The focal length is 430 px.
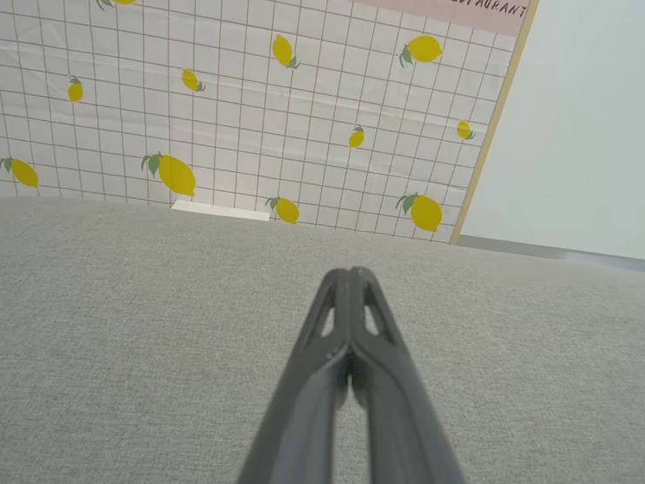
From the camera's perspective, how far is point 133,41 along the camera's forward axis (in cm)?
82.1

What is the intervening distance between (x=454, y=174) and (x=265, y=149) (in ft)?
1.41

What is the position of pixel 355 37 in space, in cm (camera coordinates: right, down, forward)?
(6.4, -40.1, 82.9)

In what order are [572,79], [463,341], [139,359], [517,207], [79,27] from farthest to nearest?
[517,207] → [572,79] → [79,27] → [463,341] → [139,359]

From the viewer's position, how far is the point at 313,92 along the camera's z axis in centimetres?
87.5

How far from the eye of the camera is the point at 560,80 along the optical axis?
1.01m

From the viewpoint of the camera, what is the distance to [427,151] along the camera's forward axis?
36.87 inches

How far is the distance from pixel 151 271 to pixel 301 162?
0.63m

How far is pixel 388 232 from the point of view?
3.359 feet

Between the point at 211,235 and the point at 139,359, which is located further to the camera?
the point at 211,235

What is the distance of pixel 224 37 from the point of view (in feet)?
2.70

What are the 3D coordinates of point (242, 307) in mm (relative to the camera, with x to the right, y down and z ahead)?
(-62, 50, 327)

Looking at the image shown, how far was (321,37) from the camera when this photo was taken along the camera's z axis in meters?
0.83

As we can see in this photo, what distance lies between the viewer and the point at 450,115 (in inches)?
35.51

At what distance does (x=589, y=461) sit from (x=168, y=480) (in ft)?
0.81

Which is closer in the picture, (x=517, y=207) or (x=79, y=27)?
(x=79, y=27)

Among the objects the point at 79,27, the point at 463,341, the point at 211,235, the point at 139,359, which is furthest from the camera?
the point at 79,27

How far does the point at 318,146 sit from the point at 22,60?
0.61 metres

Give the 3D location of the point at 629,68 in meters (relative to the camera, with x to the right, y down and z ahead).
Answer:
(0.747, -0.423, 0.996)

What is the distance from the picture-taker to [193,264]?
373 mm

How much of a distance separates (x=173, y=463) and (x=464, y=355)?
0.21 meters

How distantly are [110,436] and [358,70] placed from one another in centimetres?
80.2

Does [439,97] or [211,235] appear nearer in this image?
[211,235]
